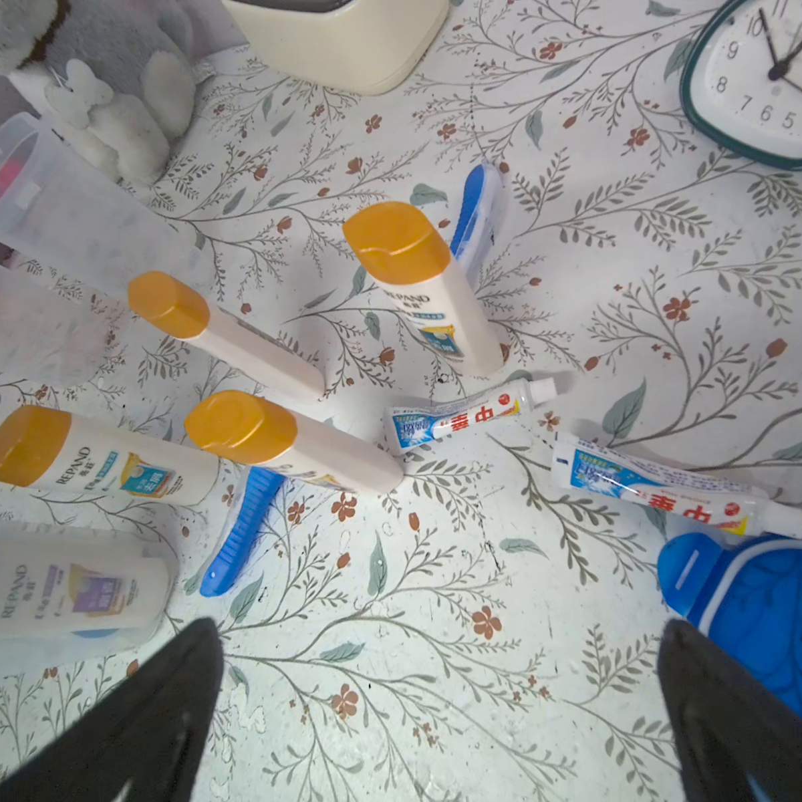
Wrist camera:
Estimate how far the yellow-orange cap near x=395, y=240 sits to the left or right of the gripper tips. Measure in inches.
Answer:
left by 0.7in
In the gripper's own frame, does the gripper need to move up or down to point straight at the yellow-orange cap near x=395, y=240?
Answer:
up
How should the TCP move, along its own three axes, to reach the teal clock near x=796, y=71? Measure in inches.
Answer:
right by 6.4in, up by 4.7in, forward by 7.3in
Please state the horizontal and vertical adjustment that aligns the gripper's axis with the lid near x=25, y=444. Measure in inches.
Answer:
left by 8.2in, down by 1.3in
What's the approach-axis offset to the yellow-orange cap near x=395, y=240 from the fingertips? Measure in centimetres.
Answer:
11.0cm
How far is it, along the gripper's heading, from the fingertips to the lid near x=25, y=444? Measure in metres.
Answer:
0.124m
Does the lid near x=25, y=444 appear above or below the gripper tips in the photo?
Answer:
above
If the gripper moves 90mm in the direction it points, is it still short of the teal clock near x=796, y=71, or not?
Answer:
yes
